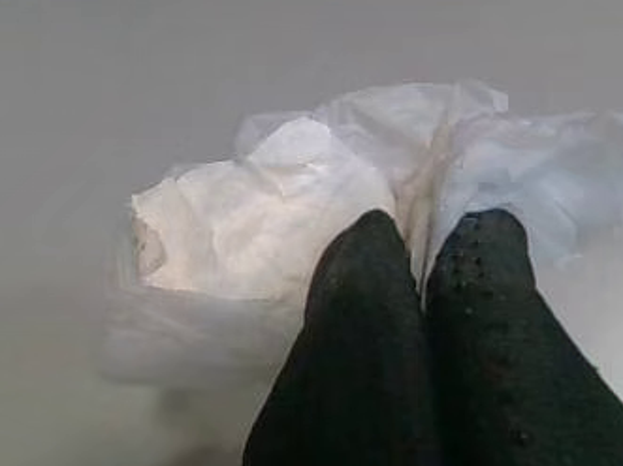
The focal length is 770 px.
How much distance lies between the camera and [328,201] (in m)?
0.12

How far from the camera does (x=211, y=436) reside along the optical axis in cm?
16.7

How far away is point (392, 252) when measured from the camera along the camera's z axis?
0.08 m

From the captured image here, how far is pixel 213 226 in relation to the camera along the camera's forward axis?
124 mm

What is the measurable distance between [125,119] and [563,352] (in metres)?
0.23

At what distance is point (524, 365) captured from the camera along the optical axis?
6.5 centimetres

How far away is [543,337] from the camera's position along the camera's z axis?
0.07 metres

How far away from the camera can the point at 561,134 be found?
0.366 ft

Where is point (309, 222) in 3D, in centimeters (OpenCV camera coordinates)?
(0.0, -0.2, 12.1)

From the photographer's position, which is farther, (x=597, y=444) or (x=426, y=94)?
(x=426, y=94)

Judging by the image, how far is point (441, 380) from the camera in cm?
7.0

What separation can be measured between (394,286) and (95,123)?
216 millimetres

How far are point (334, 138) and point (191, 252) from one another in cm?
2.9

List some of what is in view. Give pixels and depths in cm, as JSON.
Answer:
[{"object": "crumpled white tissue", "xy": [379, 186], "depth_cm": 12.0}]

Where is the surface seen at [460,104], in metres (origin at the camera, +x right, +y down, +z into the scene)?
(0.024, -0.021, 0.125)

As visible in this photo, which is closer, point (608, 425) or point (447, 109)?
point (608, 425)

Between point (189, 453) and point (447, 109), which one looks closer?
point (447, 109)

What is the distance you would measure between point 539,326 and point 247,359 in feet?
0.20
